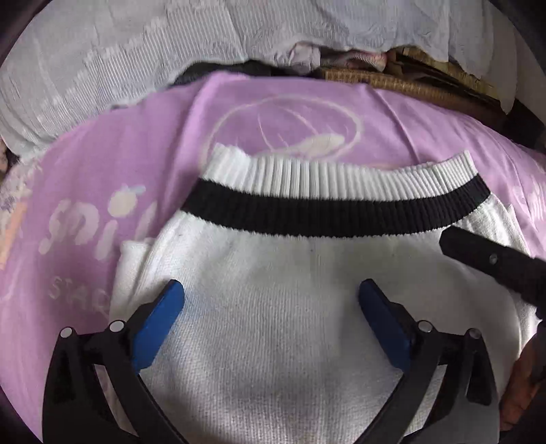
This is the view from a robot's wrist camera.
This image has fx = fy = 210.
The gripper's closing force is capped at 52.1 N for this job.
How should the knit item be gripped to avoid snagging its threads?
Gently, pinching a thick fold
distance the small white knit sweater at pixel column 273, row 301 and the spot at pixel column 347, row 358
1.8 inches.
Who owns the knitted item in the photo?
Can't tell from the photo
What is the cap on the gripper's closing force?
52.1 N
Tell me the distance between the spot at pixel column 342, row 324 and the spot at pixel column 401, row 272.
1.9 inches.
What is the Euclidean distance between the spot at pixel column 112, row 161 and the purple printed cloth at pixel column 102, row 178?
1.1 inches.
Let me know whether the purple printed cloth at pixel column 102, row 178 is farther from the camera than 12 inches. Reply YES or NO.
NO.
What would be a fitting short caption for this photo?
Gripper reaching for a pale knit with a dark stripe
